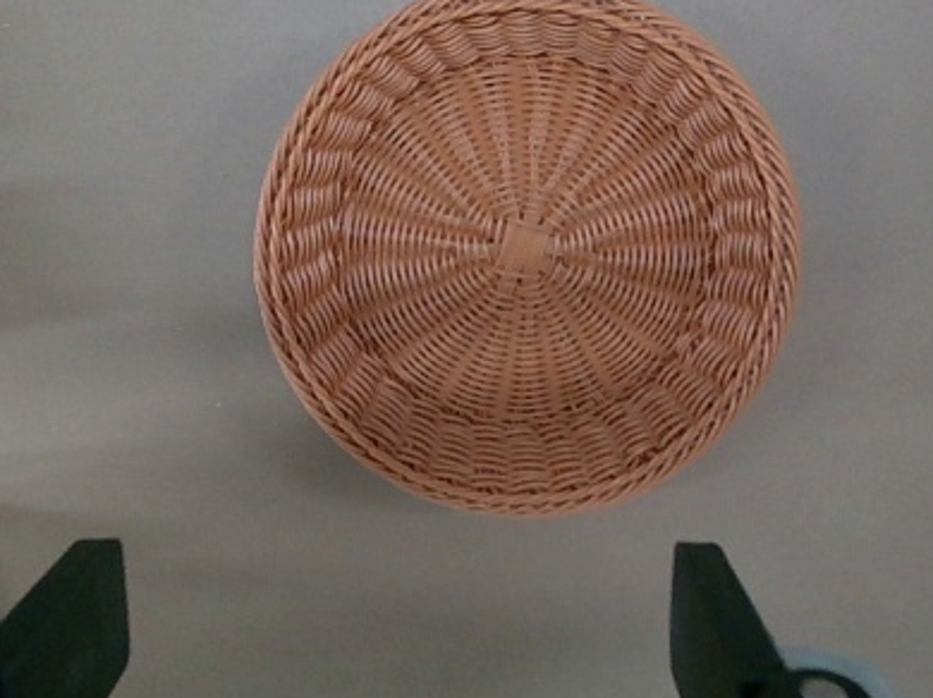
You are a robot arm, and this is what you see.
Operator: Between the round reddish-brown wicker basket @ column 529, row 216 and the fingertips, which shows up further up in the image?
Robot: the round reddish-brown wicker basket @ column 529, row 216
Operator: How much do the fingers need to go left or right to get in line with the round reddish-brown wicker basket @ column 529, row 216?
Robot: 4.6 cm to the right
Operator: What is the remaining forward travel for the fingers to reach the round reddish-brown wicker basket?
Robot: about 38.0 cm
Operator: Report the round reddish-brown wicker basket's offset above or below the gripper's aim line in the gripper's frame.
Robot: 1.4 cm up
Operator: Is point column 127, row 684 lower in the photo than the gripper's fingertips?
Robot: yes
